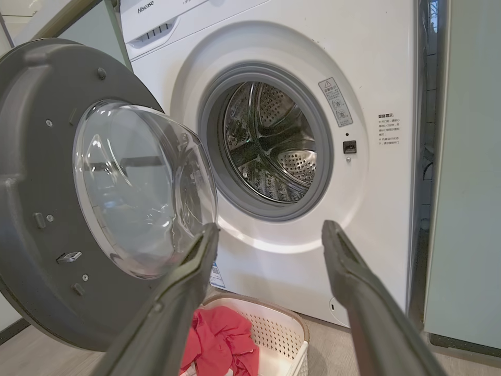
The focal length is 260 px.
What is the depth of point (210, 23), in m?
0.464
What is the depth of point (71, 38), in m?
0.672
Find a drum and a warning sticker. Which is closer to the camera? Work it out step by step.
Drum: at (273, 151), depth: about 86.6 cm
Warning sticker: at (335, 101), depth: about 42.8 cm
Comparison: 42.8 < 86.6
Closer to the camera: warning sticker
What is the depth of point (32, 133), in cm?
24.0
